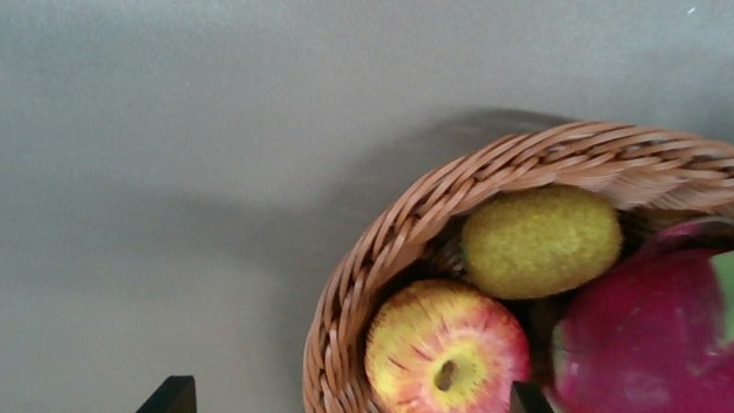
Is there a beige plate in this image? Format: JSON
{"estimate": false}

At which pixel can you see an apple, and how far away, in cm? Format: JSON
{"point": [447, 358], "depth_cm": 22.2}

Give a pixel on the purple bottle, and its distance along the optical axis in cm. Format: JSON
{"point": null, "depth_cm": null}

